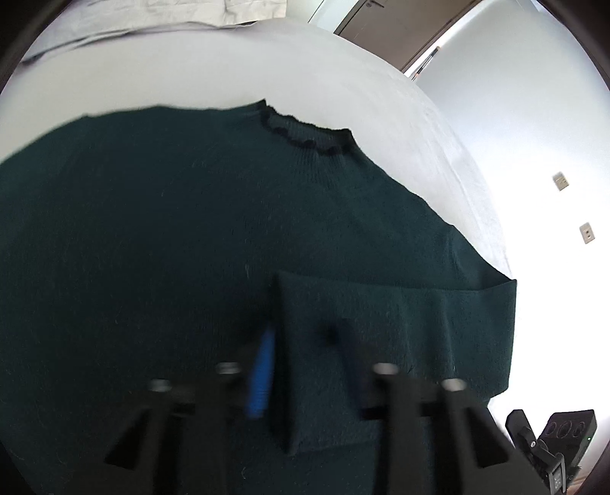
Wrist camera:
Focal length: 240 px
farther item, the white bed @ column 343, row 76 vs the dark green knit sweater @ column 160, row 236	white bed
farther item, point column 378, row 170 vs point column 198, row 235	point column 378, row 170
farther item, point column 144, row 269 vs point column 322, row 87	point column 322, row 87
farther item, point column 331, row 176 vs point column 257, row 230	point column 331, row 176
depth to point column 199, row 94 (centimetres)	17.8
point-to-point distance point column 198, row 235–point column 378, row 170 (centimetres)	19.5
